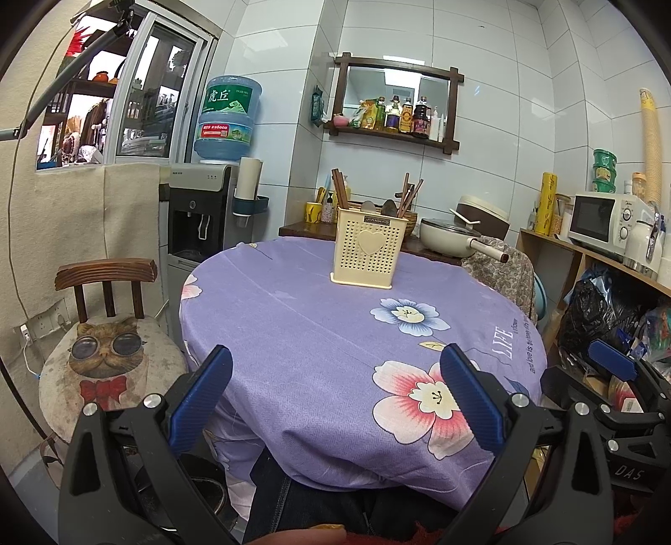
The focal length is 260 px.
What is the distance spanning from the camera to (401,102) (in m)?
1.185

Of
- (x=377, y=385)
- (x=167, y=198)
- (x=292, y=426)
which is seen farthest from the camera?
(x=167, y=198)

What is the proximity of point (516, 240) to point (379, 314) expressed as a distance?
4.519 ft

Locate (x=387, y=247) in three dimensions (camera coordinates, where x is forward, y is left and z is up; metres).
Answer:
(0.520, -0.107, 0.048)

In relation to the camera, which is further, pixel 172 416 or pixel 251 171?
pixel 251 171

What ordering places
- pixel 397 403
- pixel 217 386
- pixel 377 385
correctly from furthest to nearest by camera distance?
pixel 377 385, pixel 397 403, pixel 217 386

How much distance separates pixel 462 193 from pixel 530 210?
19.15 inches

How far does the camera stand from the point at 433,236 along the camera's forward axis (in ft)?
3.265

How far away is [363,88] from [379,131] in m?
0.346

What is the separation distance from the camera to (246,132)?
0.937m

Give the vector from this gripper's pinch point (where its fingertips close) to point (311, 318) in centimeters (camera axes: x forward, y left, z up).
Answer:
(25.0, 3.5, -3.5)

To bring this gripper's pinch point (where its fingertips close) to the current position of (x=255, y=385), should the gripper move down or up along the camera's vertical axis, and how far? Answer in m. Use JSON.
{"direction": "down", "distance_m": 0.078}

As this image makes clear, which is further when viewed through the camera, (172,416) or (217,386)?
(217,386)

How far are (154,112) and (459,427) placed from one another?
1.433 metres

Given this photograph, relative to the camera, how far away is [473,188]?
4.209 ft

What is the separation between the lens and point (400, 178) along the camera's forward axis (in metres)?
1.363

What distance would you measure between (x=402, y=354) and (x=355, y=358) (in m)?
0.067

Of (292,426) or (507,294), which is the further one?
(507,294)

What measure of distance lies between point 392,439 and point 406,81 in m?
1.655

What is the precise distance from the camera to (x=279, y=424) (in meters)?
0.204

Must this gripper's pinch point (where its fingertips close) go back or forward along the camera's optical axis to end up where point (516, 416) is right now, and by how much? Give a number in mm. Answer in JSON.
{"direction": "back", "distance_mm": 75}

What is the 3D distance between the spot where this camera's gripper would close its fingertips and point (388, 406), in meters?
0.147

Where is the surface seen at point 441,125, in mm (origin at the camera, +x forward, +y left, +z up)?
(1171, -583, 805)

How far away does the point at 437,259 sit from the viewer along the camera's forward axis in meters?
0.986

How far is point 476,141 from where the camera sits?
47.20 inches

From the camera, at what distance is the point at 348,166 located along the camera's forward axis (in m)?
1.406

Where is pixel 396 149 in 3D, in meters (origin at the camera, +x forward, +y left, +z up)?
(1.322, -0.343, 0.690)
